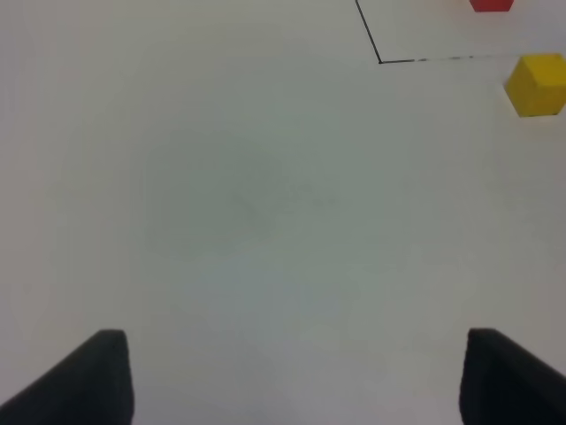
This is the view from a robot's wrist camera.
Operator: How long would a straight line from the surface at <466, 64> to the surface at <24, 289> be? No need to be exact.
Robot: 0.44 m
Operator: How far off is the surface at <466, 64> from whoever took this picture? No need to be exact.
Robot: 0.53 m
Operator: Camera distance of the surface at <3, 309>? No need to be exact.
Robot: 0.35 m
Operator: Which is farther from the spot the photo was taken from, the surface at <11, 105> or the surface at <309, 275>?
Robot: the surface at <11, 105>
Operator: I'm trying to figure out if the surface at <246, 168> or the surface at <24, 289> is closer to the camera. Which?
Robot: the surface at <24, 289>
